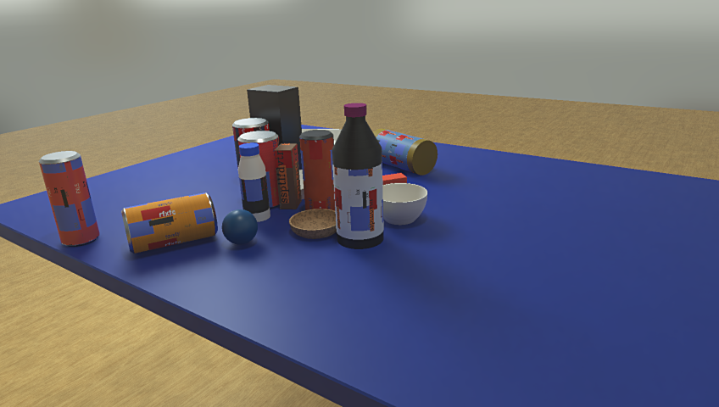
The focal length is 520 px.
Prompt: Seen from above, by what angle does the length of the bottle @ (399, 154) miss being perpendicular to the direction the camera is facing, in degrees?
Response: About 52°

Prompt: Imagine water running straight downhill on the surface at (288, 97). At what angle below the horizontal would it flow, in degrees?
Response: About 90°

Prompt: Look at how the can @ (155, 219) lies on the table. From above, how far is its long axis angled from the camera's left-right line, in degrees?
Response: About 27°

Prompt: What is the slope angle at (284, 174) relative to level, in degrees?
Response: About 90°

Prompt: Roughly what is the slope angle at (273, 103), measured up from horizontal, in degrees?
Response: About 90°

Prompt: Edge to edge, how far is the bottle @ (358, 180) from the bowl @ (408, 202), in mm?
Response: About 16 millimeters

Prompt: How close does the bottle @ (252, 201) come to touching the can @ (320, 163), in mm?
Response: About 58 millimeters

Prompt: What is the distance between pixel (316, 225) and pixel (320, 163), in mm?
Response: About 97 millimeters

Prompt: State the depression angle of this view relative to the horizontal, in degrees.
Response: About 22°

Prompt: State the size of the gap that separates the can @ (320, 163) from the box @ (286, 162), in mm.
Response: About 20 millimeters

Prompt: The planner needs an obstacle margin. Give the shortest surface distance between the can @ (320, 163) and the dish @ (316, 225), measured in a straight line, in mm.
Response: About 5 millimeters

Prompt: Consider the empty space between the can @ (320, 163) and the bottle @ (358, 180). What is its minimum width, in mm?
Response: About 62 millimeters

